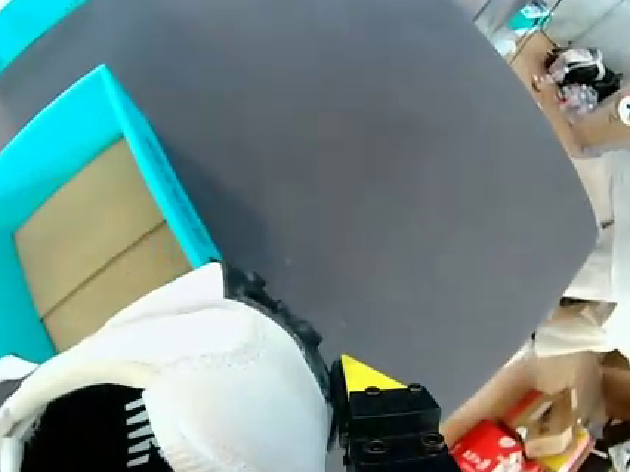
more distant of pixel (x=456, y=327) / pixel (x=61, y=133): Pixel (x=456, y=327)
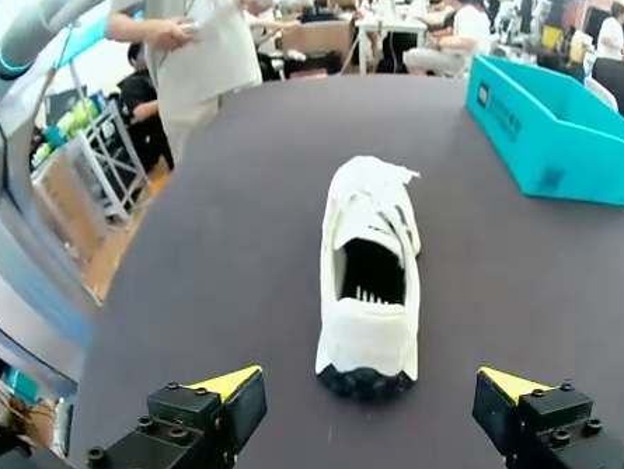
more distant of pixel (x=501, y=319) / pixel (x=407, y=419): Pixel (x=501, y=319)
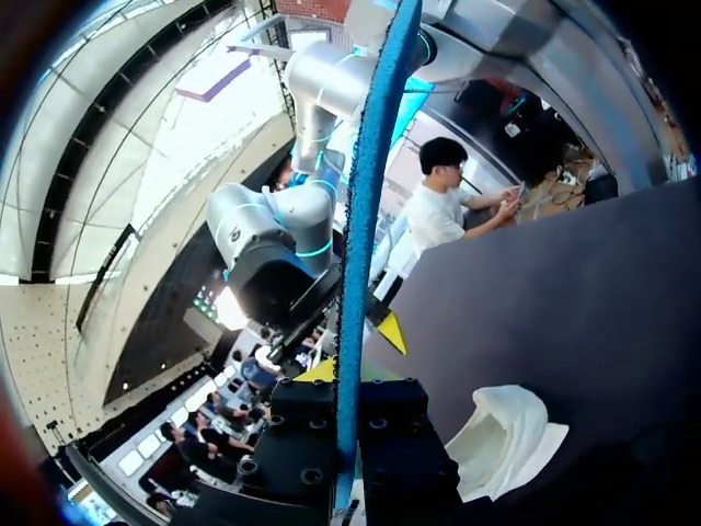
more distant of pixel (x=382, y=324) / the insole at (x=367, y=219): Pixel (x=382, y=324)
